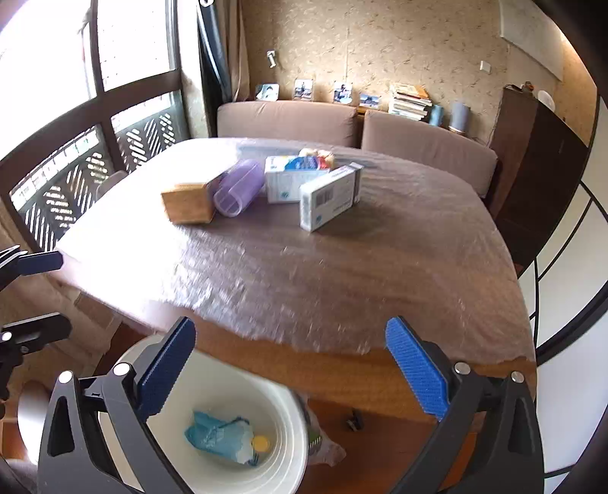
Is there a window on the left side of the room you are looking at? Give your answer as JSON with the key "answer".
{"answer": "yes"}
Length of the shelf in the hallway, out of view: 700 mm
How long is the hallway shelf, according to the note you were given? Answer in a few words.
700 mm
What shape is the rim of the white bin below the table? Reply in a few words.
Round
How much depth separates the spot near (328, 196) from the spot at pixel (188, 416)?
around 10.9 cm
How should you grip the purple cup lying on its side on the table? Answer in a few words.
Gently, around its sides
